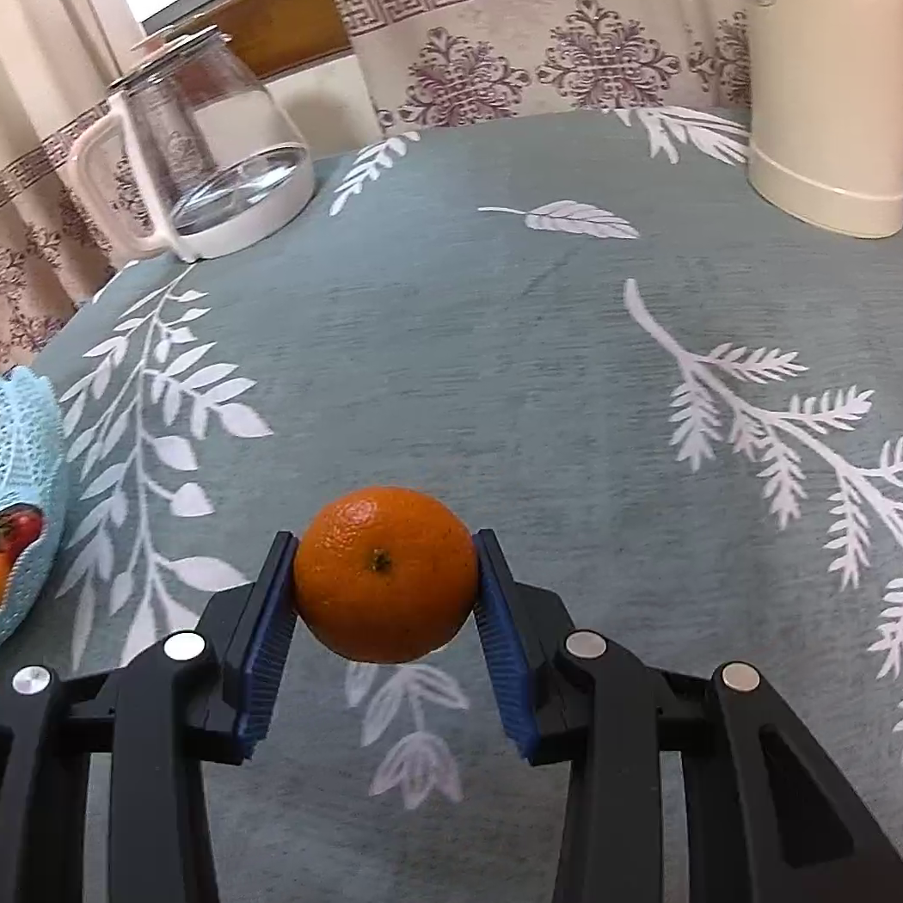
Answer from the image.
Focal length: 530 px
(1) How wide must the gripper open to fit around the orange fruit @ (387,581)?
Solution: 1.5 inches
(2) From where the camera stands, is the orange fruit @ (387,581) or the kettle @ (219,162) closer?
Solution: the orange fruit
